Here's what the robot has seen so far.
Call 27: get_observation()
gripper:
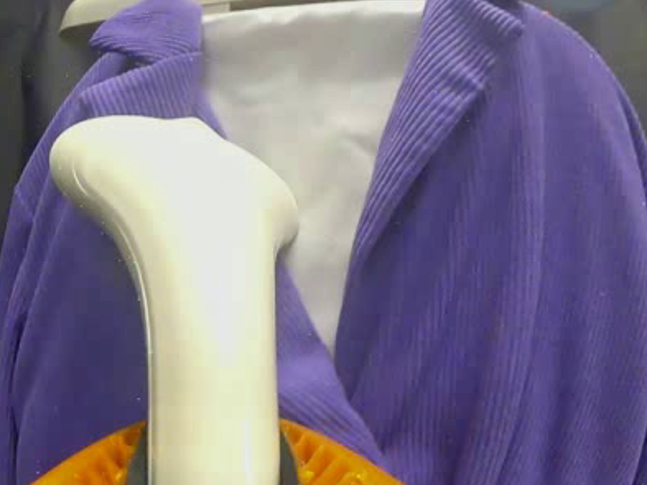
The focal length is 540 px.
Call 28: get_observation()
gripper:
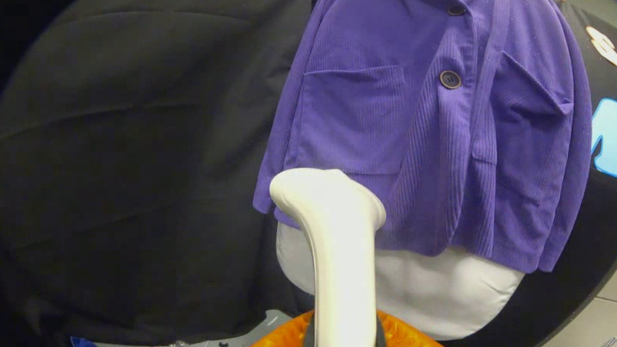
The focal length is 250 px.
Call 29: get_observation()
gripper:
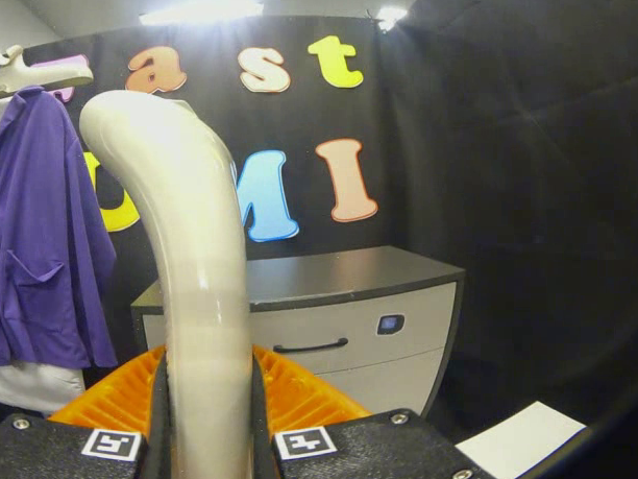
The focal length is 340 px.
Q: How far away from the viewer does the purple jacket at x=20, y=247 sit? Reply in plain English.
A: The distance between the camera and the purple jacket at x=20, y=247 comes out to 15.4in.
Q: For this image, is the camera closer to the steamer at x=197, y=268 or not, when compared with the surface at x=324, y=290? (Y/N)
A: Y.
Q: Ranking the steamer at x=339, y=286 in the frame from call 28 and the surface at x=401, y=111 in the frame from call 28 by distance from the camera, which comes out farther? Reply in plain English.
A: In terms of distance to the camera, between the steamer at x=339, y=286 in the frame from call 28 and the surface at x=401, y=111 in the frame from call 28 the larger belongs to the surface at x=401, y=111 in the frame from call 28.
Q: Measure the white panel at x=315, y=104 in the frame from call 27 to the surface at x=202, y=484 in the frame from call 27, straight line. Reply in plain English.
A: From the white panel at x=315, y=104 in the frame from call 27 to the surface at x=202, y=484 in the frame from call 27 it is 8.4in.
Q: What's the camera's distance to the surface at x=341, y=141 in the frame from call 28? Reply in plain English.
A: The depth of the surface at x=341, y=141 in the frame from call 28 is 10.9in.
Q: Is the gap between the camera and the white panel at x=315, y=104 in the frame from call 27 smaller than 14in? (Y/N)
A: Y.
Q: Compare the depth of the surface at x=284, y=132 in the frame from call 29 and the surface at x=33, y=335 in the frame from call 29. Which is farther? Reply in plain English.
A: Of the surface at x=284, y=132 in the frame from call 29 and the surface at x=33, y=335 in the frame from call 29, the one farther from the camera is the surface at x=284, y=132 in the frame from call 29.
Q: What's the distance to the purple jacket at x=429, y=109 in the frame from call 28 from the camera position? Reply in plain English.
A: The z-distance from the camera to the purple jacket at x=429, y=109 in the frame from call 28 is 8.2in.
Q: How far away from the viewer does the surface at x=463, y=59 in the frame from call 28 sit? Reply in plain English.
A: The depth of the surface at x=463, y=59 in the frame from call 28 is 7.4in.
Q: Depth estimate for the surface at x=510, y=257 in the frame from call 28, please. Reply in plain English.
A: The surface at x=510, y=257 in the frame from call 28 has a depth from the camera of 6.9in.
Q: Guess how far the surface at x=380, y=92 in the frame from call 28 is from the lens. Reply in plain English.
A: Relative to the camera, the surface at x=380, y=92 in the frame from call 28 sits at a depth of 9.8in.
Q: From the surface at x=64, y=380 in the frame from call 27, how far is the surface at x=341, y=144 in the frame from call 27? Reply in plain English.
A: The direct distance between the surface at x=64, y=380 in the frame from call 27 and the surface at x=341, y=144 in the frame from call 27 works out to 7.4in.
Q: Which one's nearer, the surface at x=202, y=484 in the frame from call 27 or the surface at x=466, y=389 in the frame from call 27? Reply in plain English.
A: Comparing the surface at x=202, y=484 in the frame from call 27 with the surface at x=466, y=389 in the frame from call 27, the nearer to the camera is the surface at x=202, y=484 in the frame from call 27.
